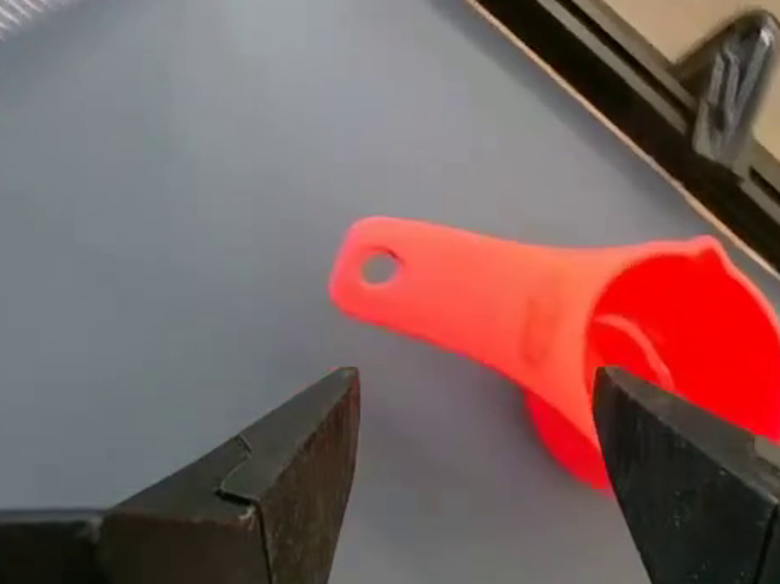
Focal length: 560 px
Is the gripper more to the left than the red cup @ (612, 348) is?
yes
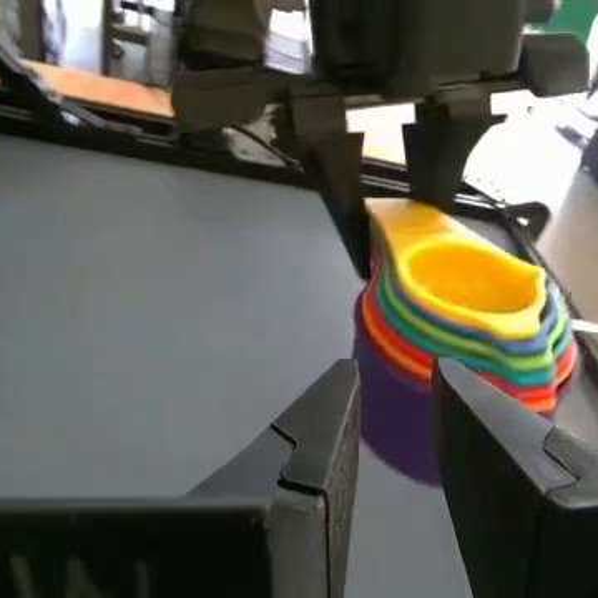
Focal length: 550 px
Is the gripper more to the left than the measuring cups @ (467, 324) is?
yes
